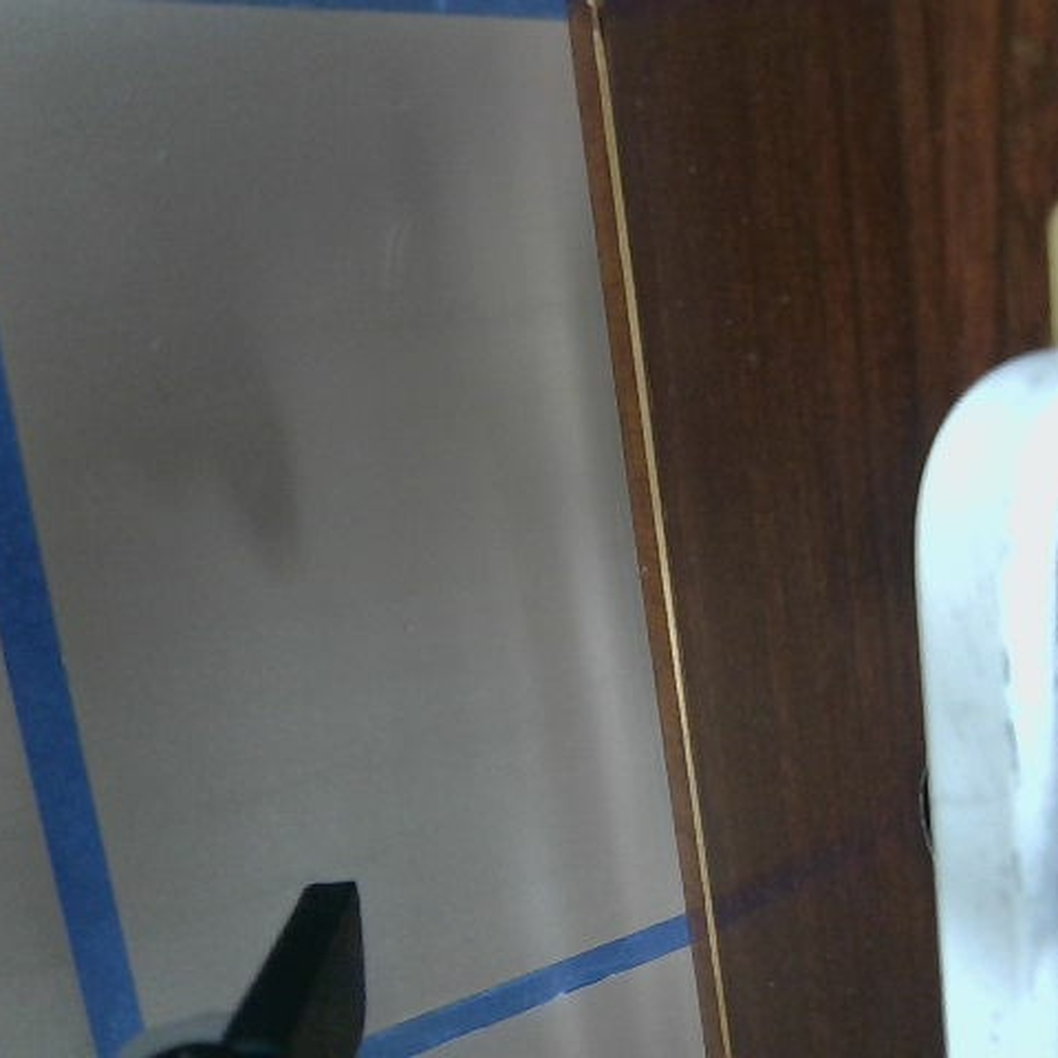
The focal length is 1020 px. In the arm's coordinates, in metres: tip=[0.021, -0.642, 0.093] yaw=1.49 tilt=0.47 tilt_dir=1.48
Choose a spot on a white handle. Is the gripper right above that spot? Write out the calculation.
White handle: pixel (1001, 660)
Spot straight below the gripper: (458, 734)
Error right in the picture ≈ 0.013 m
Error up in the picture ≈ 0.048 m
Picture right, in the arm's axes = (cos(yaw), sin(yaw)) = (cos(1.49), sin(1.49)) = (0.081, 0.997)
Picture up, in the arm's axes = (-sin(yaw), cos(yaw)) = (-0.997, 0.081)
Move = error right × picture right + error up × picture up = 0.013 × (0.081, 0.997) + 0.048 × (-0.997, 0.081) = (-0.047, 0.017) m
Goal = tip + move = (0.021, -0.642) + (-0.047, 0.017) = (-0.026, -0.625) m
Distance to move = √((-0.047)² + 0.017²) = 0.050 m
Lined up (within 0.02 m)? 0.050 ≥ 0.02, so no
